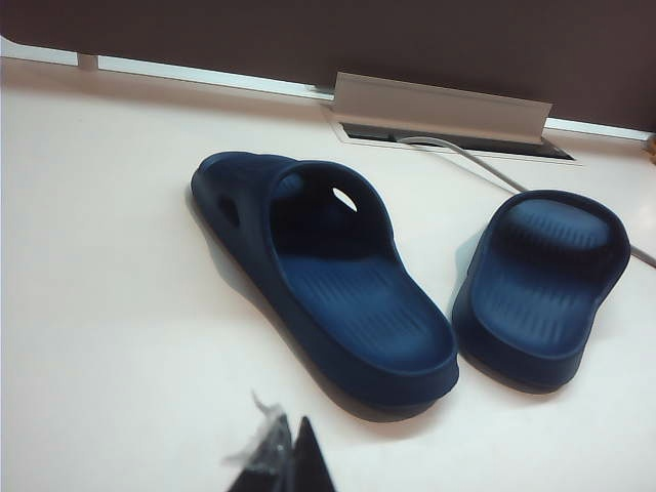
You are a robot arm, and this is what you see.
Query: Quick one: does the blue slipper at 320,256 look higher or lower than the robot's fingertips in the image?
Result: In the image, the blue slipper at 320,256 appears higher than the robot's fingertips.
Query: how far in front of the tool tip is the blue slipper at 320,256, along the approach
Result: 9 inches ahead.
